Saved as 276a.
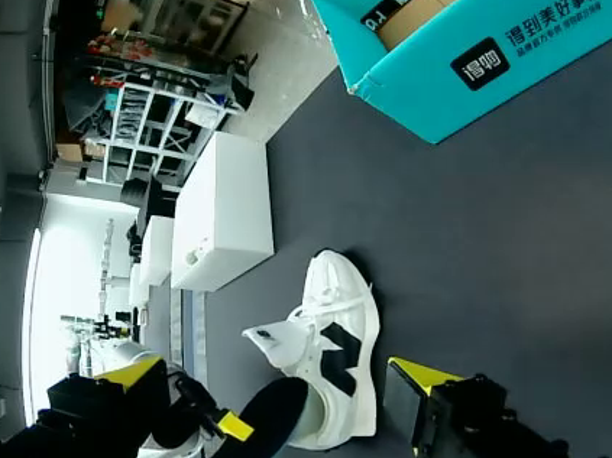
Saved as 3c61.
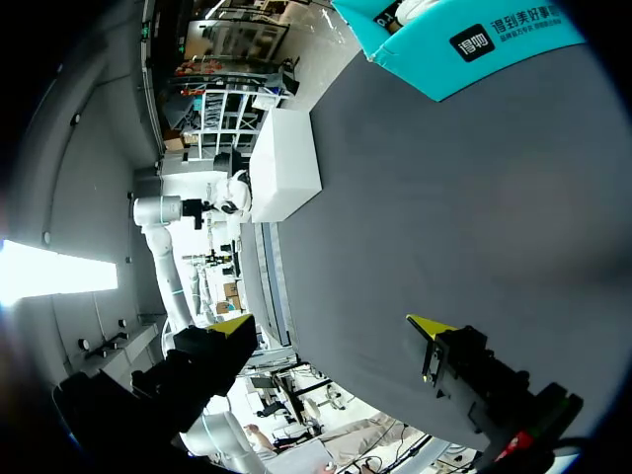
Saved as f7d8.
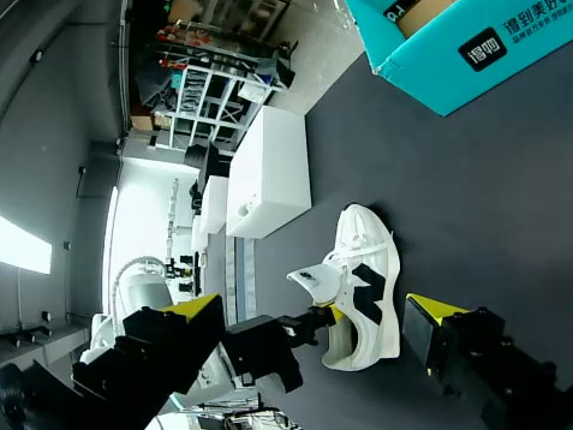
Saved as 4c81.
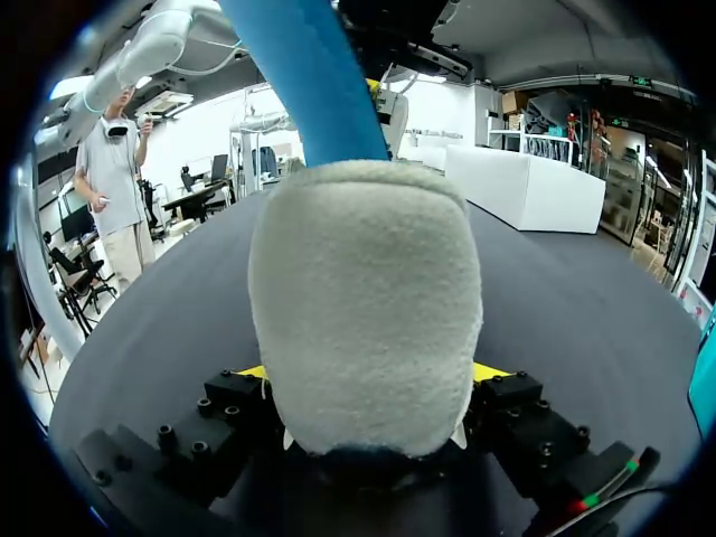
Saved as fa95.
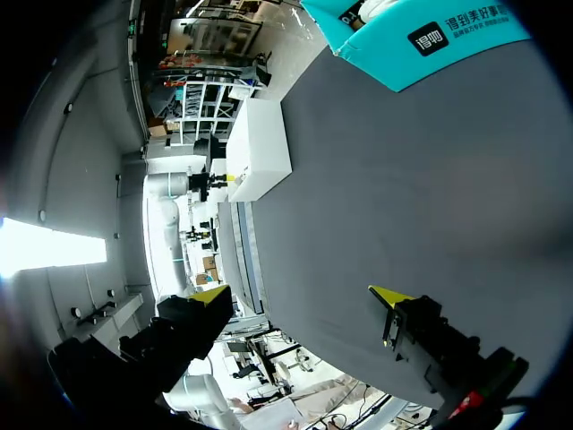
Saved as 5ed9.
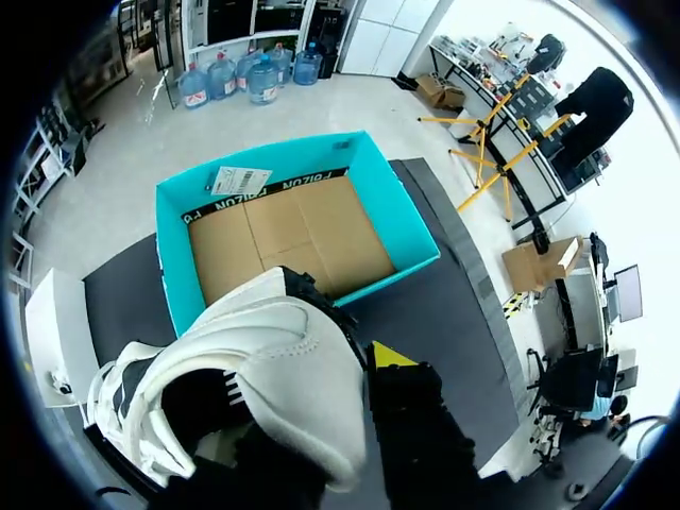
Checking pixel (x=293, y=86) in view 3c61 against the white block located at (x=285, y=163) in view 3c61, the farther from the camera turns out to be pixel (x=293, y=86) in view 3c61.
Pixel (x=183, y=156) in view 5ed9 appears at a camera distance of one hundred eighteen centimetres.
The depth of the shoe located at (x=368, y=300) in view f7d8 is thirty-six centimetres.
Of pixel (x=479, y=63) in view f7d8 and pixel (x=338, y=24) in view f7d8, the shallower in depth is pixel (x=479, y=63) in view f7d8.
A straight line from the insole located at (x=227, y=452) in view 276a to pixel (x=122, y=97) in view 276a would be three hundred fifty-nine centimetres long.
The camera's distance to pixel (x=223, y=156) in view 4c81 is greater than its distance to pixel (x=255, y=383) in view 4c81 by one hundred forty-nine centimetres.
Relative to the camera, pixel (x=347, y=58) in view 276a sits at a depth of thirty-one centimetres.
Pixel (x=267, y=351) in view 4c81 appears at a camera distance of six centimetres.
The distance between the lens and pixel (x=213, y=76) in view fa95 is two hundred sixteen centimetres.
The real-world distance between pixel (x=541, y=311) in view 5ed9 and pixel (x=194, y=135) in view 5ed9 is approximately three hundred seventy centimetres.
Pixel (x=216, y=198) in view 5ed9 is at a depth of thirty-six centimetres.
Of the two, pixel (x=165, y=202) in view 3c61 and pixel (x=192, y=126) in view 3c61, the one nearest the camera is pixel (x=165, y=202) in view 3c61.
